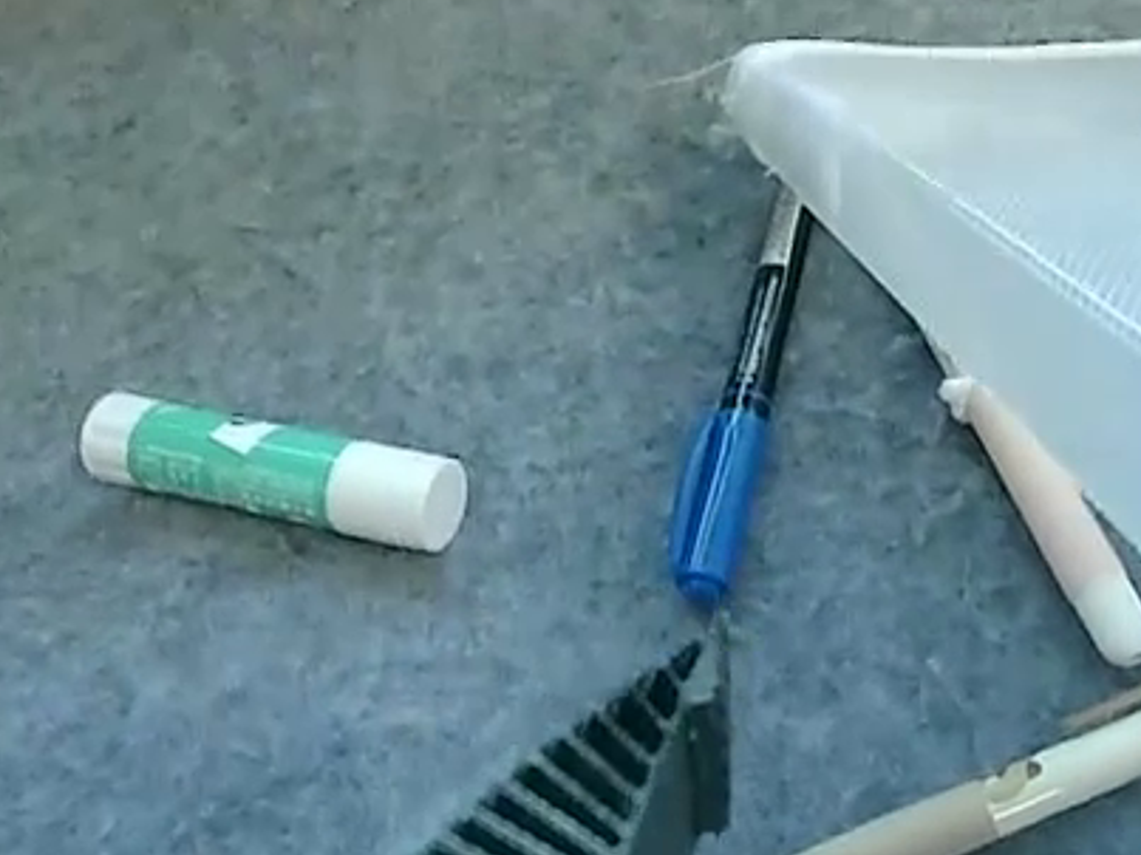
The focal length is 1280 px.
**Question:** Where in the image can you see the blue pen?
**Answer:** (723, 471)

**Question:** Give the pixel coordinates of the glue stick.
**Answer:** (276, 471)

**Question:** Is there a cream pen in view?
**Answer:** Yes

**Question:** Locate a white pen with one point.
**Answer:** (1048, 522)

